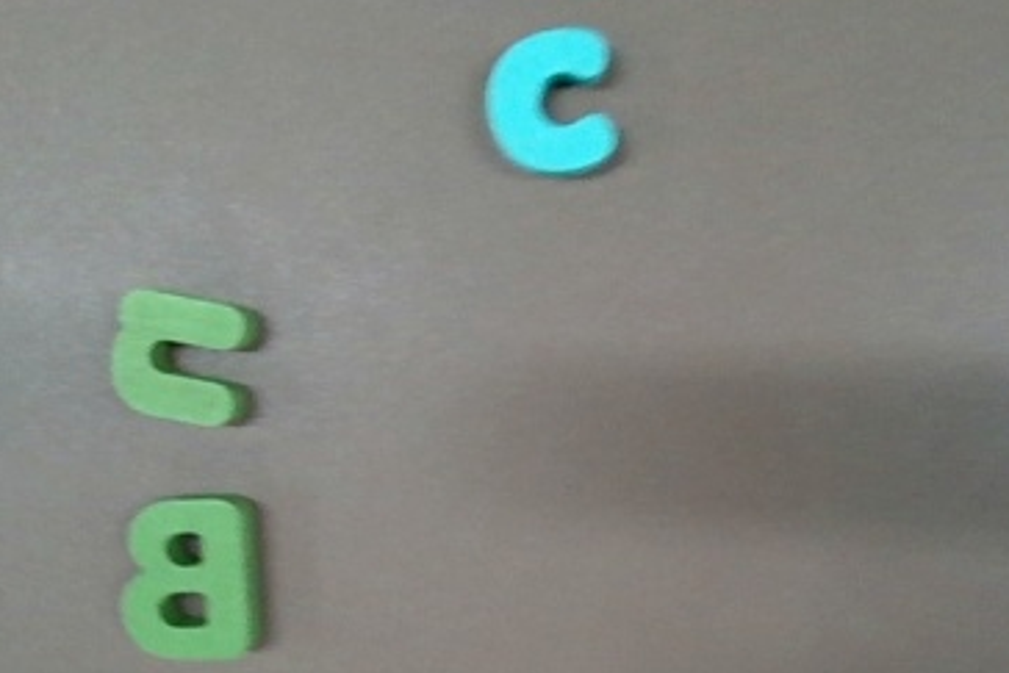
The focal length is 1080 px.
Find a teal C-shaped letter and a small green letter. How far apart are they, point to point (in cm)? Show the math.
Teal C-shaped letter: pixel (564, 56), depth ~ 18.9 cm
Small green letter: pixel (189, 605), depth ~ 21.3 cm
Gap across the image ~ 12.4 cm
Depth gap = 21.3 - 18.9 = 2.4 cm
Straight-line distance = sqrt(gap across the image**2 + depth gap**2) = sqrt(12.4**2 + 2.4**2) = 12.6 cm
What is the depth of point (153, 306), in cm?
20.0
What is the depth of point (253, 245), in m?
0.204
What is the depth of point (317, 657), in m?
0.213
